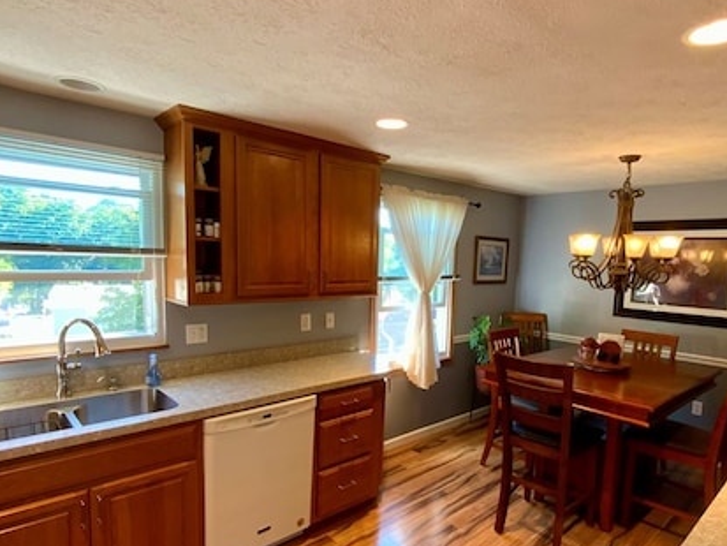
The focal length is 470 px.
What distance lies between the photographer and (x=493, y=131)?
2.40 m

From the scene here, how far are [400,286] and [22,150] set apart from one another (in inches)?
98.3

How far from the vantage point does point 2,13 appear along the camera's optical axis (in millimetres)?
1465

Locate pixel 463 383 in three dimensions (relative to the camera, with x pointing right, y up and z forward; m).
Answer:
(0.95, -1.04, 4.23)

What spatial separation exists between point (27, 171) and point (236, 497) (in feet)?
5.76

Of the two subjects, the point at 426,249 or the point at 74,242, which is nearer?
the point at 74,242

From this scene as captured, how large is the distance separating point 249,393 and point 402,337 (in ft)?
5.87

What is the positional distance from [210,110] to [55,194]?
31.7 inches

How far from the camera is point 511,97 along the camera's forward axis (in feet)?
6.25

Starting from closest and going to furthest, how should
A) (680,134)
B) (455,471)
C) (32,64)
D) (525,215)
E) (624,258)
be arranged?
(32,64) → (680,134) → (624,258) → (455,471) → (525,215)

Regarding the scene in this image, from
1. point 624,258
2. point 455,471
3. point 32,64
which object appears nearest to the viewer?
point 32,64

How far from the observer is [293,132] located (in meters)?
2.63

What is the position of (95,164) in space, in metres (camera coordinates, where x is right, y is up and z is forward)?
(-1.27, 0.51, 2.38)

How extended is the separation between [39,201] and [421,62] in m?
1.80

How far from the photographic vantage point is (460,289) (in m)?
4.12

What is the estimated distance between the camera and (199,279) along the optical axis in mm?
2451

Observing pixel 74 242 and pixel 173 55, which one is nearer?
pixel 173 55

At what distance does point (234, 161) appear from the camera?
248 centimetres

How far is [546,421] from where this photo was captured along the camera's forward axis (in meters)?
2.40

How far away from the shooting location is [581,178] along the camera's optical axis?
366 cm

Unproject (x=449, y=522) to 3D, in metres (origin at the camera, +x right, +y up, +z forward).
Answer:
(0.53, -1.50, 2.67)

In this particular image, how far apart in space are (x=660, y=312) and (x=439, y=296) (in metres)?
1.88

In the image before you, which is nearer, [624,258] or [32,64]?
[32,64]
